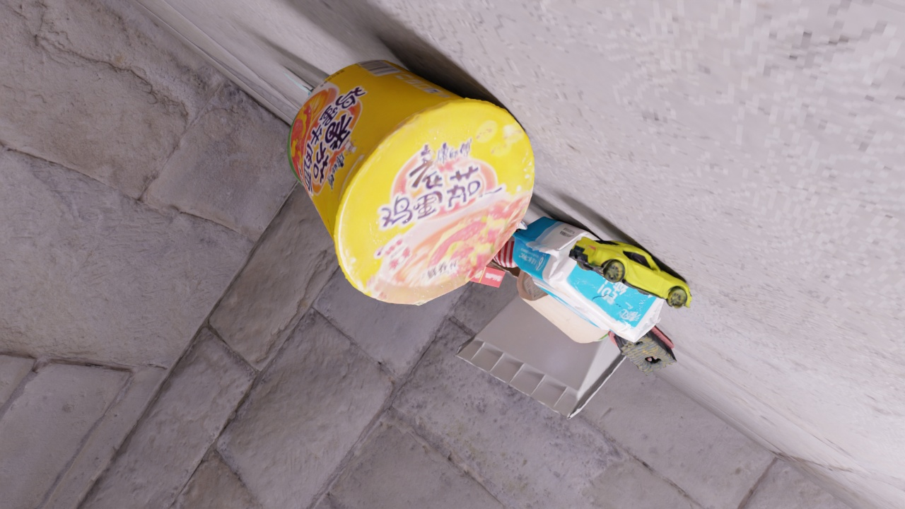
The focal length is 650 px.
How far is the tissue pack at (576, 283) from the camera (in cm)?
61.2
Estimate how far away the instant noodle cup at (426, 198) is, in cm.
42.0
